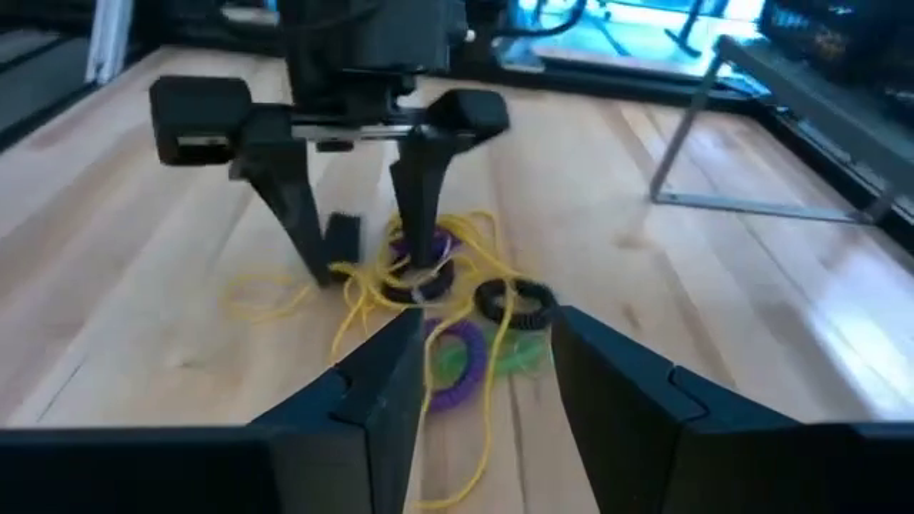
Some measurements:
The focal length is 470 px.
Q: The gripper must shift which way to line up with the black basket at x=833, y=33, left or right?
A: right
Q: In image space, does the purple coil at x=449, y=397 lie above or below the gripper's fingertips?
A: below
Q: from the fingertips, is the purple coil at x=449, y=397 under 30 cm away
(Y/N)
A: Y
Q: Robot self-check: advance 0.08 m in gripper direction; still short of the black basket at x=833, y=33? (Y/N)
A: Y
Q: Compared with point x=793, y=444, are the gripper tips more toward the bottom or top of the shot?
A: top
